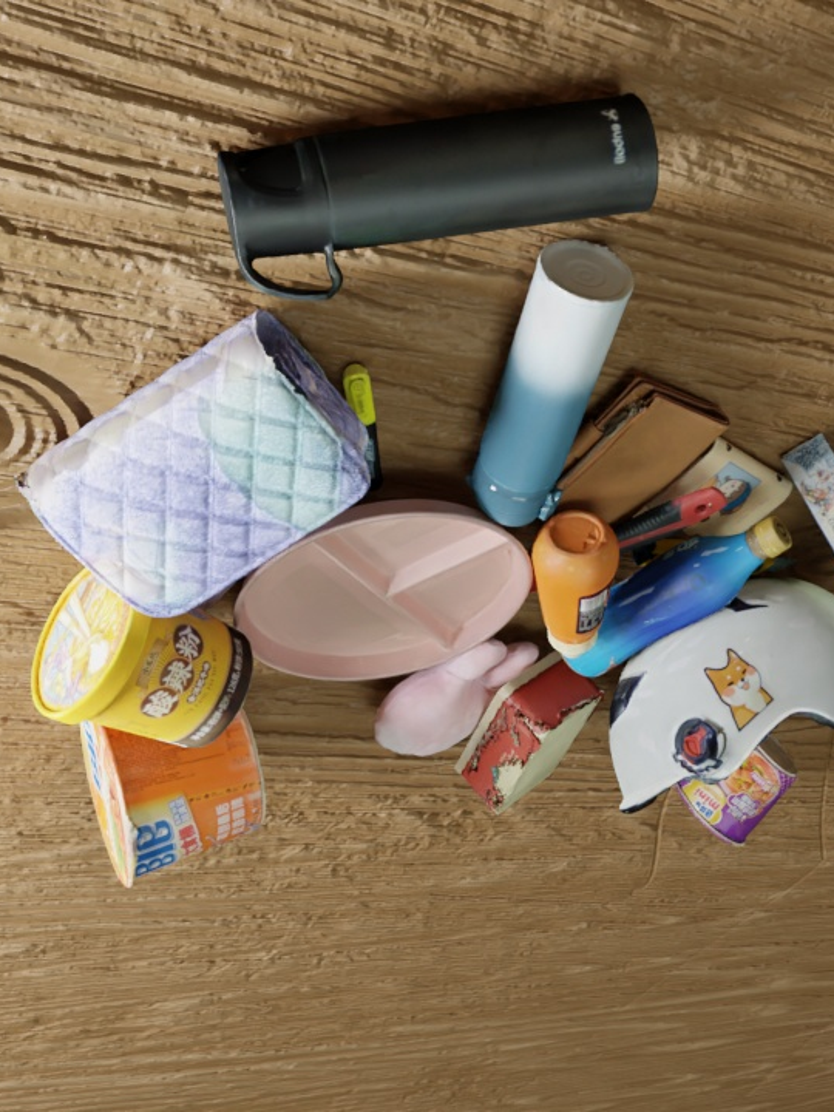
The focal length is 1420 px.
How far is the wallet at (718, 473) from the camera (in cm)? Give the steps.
Opposite edges: (686, 533), (762, 463)
Real size across the view ≈ 8.5 cm
Size in pixels = √((762 − 686)² + (533 − 463)²) = 103 px
Depth = focal length × real size ÷ size in pixels = 1420 × 8.5 ÷ 103 = 117.2 cm
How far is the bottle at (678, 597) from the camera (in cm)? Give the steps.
Opposite edges: (564, 661), (790, 536)
Real size across the view ≈ 21.6 cm
Size in pixels = √((790 − 564)² + (661 − 536)²) = 258 px
Depth = focal length × real size ÷ size in pixels = 1420 × 21.6 ÷ 258 = 118.9 cm
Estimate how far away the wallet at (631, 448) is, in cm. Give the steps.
Opposite edges: (555, 509), (681, 388)
Real size across the view ≈ 13.3 cm
Size in pixels = √((681 − 555)² + (509 − 388)²) = 175 px
Depth = focal length × real size ÷ size in pixels = 1420 × 13.3 ÷ 175 = 107.9 cm
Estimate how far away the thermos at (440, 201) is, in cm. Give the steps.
Opposite edges: (229, 234), (657, 156)
Real size across the view ≈ 24.9 cm
Size in pixels = √((657 − 229)² + (234 − 156)²) = 435 px
Depth = focal length × real size ÷ size in pixels = 1420 × 24.9 ÷ 435 = 81.3 cm
